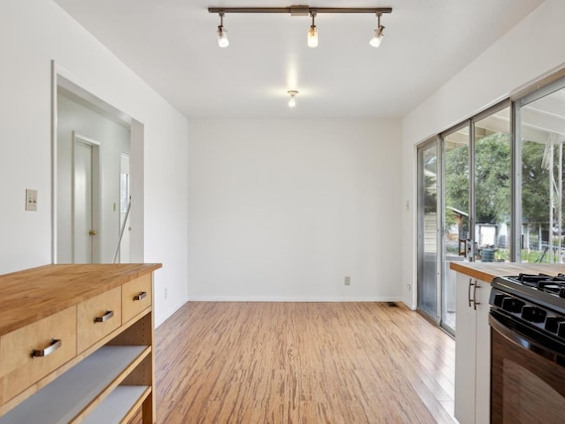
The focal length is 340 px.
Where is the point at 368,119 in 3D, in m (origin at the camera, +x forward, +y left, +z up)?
(4.77, -1.23, 1.31)

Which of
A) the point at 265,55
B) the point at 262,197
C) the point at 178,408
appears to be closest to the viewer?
the point at 178,408

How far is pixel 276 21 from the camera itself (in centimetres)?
233

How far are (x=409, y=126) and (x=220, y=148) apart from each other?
2614 millimetres

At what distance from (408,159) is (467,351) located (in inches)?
125

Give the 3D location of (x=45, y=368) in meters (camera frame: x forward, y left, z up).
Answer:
(1.14, 0.77, -0.51)

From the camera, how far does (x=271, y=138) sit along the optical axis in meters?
4.84

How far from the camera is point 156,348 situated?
10.5 ft

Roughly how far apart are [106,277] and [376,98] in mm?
3368

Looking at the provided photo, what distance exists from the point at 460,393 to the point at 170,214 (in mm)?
3500

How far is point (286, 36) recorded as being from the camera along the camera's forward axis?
2.52 m

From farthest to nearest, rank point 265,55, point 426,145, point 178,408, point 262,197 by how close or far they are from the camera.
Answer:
point 262,197, point 426,145, point 265,55, point 178,408

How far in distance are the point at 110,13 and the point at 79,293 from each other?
1.88 metres

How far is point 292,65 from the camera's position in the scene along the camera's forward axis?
301 centimetres

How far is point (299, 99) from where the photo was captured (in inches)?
157

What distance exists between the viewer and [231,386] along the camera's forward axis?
97.3 inches

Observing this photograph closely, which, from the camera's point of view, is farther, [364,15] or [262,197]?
[262,197]

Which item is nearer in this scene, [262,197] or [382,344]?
[382,344]

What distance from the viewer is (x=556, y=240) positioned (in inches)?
82.5

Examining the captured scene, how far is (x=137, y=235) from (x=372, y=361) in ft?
8.30

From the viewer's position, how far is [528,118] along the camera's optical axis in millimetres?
2346

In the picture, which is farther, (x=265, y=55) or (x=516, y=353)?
(x=265, y=55)

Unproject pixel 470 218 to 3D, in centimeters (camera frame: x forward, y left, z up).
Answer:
(311, -176, -6)
